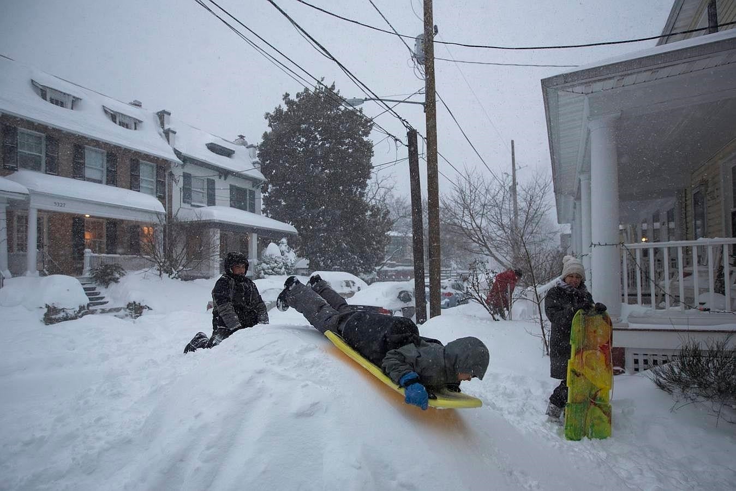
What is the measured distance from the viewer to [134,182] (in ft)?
54.1

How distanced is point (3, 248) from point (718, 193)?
18.2 metres

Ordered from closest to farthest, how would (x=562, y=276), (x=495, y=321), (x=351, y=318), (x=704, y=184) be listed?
(x=351, y=318), (x=562, y=276), (x=495, y=321), (x=704, y=184)

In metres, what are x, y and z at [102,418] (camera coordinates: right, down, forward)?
(-1.97, 1.29, 2.85)

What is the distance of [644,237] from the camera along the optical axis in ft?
48.2

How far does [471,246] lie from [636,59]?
1170 centimetres

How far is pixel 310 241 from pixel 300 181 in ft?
12.5

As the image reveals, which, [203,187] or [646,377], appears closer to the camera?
[646,377]

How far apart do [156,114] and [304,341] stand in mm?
21203

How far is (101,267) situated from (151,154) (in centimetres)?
567

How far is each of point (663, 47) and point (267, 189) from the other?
22.7 m

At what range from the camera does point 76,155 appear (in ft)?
47.5

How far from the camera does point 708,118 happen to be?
575cm

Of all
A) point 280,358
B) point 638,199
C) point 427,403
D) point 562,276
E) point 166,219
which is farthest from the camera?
point 166,219

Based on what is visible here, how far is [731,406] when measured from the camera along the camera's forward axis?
350 centimetres

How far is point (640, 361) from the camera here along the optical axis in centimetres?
468

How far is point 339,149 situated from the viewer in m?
24.1

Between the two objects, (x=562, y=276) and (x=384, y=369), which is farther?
(x=562, y=276)

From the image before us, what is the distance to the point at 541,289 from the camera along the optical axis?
662cm

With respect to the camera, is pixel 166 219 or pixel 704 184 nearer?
pixel 704 184

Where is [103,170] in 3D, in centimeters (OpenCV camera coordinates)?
(-1063, -301, 1544)

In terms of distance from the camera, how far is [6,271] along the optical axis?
11.0 m

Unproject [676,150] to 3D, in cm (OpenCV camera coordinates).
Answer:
(583, -180, 725)
